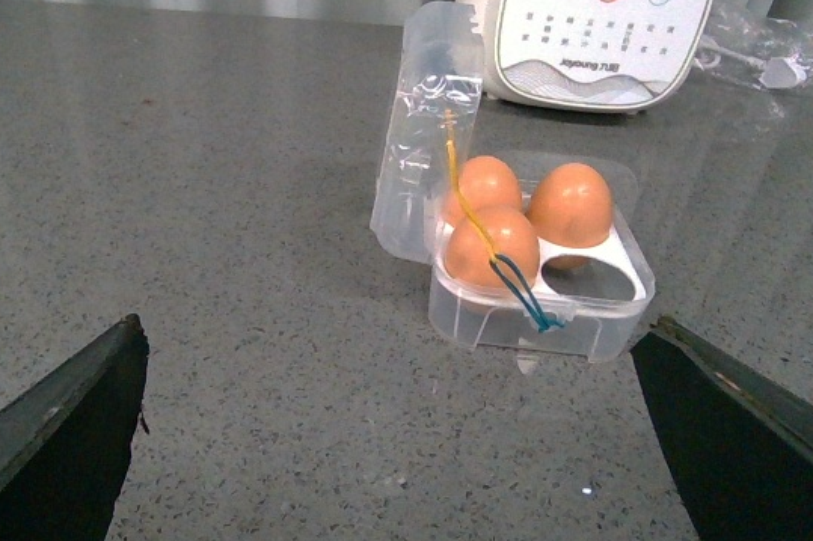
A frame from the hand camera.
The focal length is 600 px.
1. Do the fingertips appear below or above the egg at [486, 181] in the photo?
Below
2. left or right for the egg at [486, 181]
Right
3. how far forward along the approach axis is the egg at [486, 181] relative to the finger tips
About 0.195 m
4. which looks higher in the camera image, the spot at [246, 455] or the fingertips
The fingertips
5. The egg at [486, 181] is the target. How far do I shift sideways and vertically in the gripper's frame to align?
Right 0.067 m / down 0.070 m
